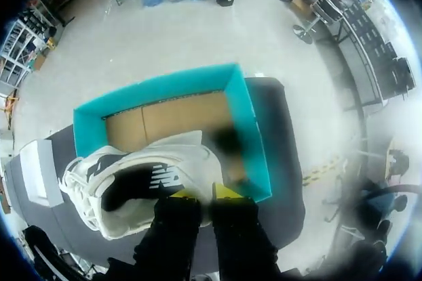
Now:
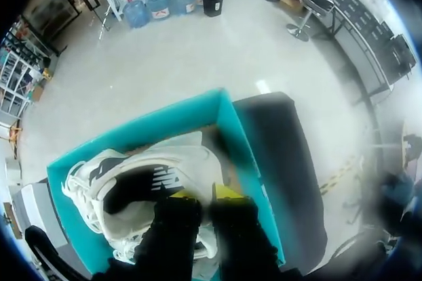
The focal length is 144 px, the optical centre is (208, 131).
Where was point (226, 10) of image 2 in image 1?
[238, 2]
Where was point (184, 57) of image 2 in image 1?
[192, 40]
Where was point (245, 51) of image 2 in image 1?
[249, 43]
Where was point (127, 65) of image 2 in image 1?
[136, 40]
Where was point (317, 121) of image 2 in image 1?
[307, 117]
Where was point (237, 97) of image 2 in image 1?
hidden
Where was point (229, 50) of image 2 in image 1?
[235, 40]
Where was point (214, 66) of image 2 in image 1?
[218, 52]
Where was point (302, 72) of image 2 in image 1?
[300, 71]
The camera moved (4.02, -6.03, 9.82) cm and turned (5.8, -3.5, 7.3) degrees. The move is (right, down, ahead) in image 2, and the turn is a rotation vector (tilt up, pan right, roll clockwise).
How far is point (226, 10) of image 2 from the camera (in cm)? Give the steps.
Same point in image 1: (238, 2)
Lens distortion: too large to triangulate
Depth by eye ≈ 138.9 cm
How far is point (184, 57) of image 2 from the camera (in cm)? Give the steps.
Same point in image 1: (192, 40)
Lens distortion: too large to triangulate
Depth by eye ≈ 122.7 cm
